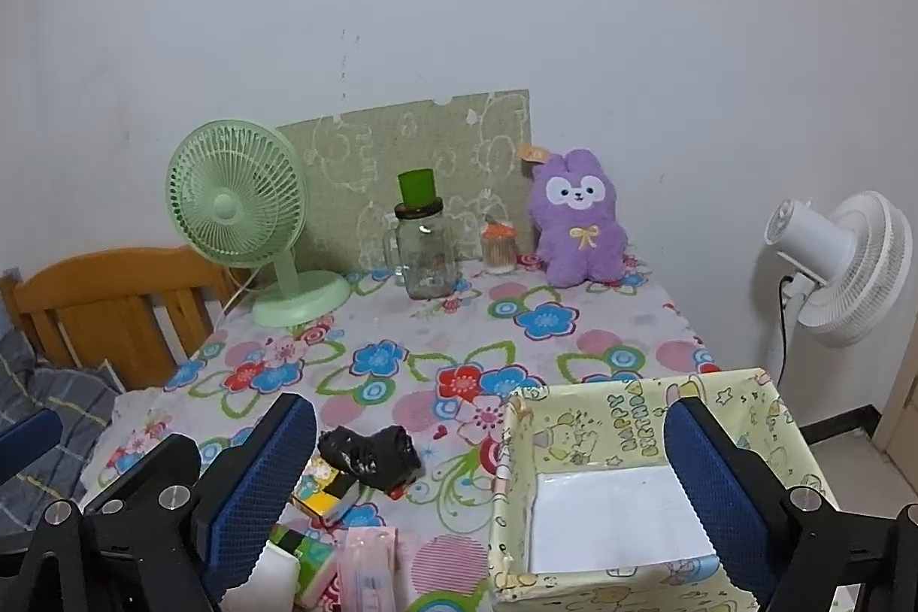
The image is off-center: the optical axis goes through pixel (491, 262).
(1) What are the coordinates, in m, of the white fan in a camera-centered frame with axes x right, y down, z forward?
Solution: (0.606, -0.026, 0.604)
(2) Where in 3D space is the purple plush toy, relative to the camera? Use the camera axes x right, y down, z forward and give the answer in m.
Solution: (0.135, -0.046, 0.658)
